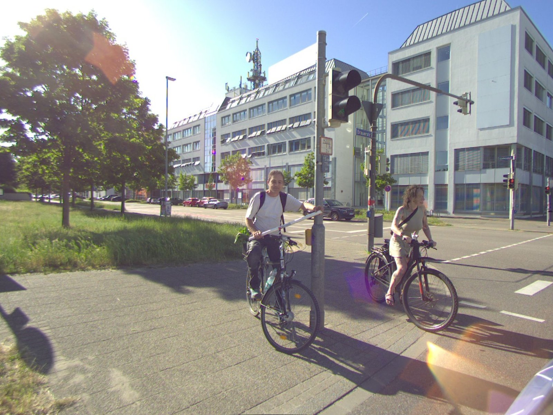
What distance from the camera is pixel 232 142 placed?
66.3m

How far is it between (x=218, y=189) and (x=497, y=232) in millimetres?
63728

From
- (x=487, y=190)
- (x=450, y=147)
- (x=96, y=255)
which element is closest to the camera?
(x=96, y=255)

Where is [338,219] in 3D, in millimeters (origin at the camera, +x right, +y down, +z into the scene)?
(4622, 880, 25535)

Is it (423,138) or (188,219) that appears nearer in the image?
(188,219)

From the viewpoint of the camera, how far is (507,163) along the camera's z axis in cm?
3341

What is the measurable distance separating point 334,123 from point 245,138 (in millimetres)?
60490

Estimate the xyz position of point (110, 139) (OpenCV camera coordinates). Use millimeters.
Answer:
(-7639, -2992, 15585)

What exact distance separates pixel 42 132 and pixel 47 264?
10578 millimetres

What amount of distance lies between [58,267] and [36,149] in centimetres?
1084

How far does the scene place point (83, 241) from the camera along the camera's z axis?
23.7 ft

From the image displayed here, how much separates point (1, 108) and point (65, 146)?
3.91 metres

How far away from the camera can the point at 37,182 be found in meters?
50.3

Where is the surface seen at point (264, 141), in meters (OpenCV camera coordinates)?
(-2.05, -10.97, 58.74)

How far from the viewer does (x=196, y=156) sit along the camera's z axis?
77143mm

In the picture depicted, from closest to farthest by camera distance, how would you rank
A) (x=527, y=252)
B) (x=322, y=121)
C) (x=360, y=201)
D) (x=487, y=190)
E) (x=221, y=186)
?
(x=322, y=121)
(x=527, y=252)
(x=487, y=190)
(x=360, y=201)
(x=221, y=186)

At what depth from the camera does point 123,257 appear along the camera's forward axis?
282 inches

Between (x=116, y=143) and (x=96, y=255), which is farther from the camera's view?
(x=116, y=143)

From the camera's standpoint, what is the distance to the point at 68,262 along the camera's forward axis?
654 centimetres

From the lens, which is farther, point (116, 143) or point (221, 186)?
point (221, 186)

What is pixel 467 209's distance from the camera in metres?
35.1

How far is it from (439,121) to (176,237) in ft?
117

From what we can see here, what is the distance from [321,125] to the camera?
4023 millimetres
